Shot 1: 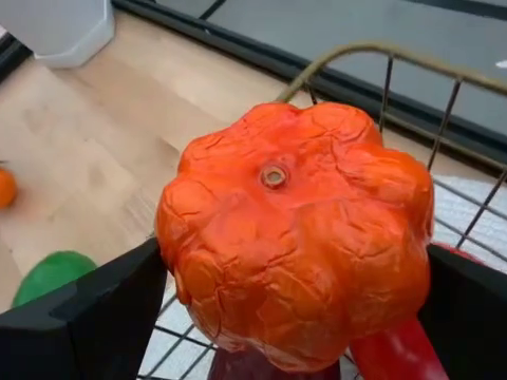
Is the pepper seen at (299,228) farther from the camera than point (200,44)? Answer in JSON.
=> {"value": false}
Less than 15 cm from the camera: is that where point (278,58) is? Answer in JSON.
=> {"value": false}
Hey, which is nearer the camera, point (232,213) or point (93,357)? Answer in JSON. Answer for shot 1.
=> {"value": "point (93,357)"}
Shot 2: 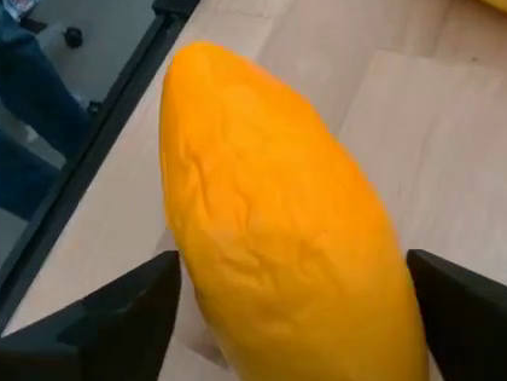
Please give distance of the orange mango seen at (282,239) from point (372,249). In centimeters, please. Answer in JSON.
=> {"value_cm": 1.9}
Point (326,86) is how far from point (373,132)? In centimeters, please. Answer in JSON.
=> {"value_cm": 2.8}
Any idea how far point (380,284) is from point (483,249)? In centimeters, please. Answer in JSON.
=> {"value_cm": 6.2}
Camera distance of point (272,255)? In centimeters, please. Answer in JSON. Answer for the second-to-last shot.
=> {"value_cm": 7.7}
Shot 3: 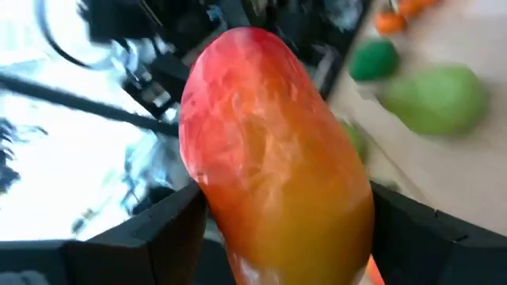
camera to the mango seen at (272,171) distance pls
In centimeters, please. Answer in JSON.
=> {"value_cm": 7.3}
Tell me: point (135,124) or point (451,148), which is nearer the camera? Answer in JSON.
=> {"value": "point (451,148)"}
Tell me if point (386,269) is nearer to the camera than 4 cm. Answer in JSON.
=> {"value": false}
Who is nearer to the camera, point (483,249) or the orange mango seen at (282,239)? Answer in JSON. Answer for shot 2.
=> {"value": "orange mango seen at (282,239)"}
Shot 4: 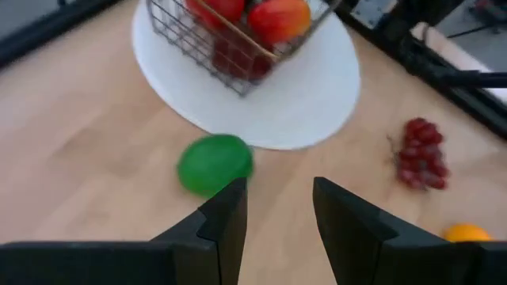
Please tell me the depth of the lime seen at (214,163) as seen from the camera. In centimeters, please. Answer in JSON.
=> {"value_cm": 25.9}
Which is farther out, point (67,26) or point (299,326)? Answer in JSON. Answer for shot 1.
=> {"value": "point (67,26)"}
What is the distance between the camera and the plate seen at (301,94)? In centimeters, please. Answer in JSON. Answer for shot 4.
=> {"value_cm": 39.5}
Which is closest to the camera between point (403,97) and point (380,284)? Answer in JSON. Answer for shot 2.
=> {"value": "point (380,284)"}
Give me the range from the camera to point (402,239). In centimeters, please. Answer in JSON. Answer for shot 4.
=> {"value_cm": 5.7}
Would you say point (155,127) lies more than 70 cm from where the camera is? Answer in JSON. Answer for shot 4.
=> {"value": false}
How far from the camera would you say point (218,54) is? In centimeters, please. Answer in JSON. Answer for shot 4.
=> {"value_cm": 33.4}
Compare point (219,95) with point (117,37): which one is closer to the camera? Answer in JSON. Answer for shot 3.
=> {"value": "point (219,95)"}
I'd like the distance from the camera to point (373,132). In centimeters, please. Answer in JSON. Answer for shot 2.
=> {"value_cm": 14.3}
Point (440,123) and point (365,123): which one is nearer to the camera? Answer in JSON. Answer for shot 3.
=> {"value": "point (440,123)"}
